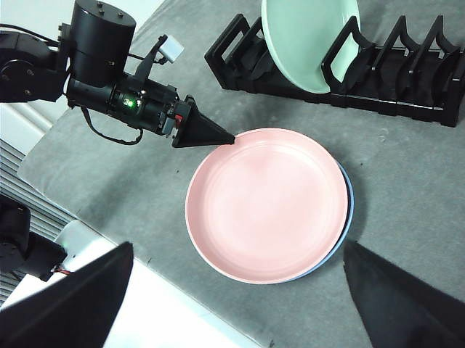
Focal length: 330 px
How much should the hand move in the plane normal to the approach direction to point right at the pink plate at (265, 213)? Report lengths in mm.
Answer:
In the tool frame, pointing the fingers straight at the pink plate at (265, 213) calls for a shift of 36mm to the right and 137mm down.
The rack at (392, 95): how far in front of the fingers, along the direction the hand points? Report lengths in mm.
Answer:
Estimated 340mm.
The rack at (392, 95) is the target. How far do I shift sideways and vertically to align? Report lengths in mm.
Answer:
Just 205mm to the right and 10mm up.
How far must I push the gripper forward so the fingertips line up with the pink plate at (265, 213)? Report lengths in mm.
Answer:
Looks like 283mm.
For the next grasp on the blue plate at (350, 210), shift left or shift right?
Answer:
Looks like right.
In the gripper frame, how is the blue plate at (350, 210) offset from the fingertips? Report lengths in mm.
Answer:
It's 131mm to the right, 108mm down and 237mm forward in the gripper's frame.
